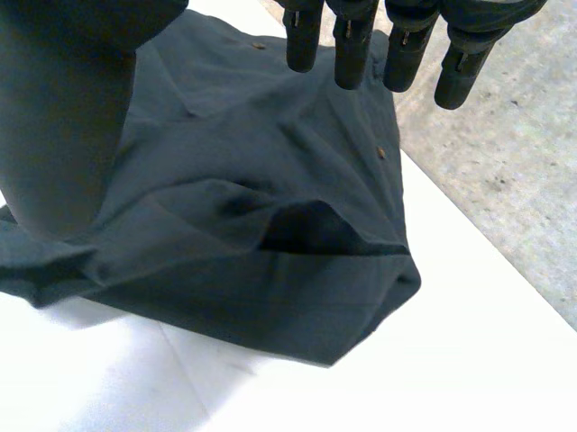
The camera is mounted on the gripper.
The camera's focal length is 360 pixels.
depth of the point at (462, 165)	58.2cm
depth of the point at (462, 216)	58.4cm
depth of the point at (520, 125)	52.1cm
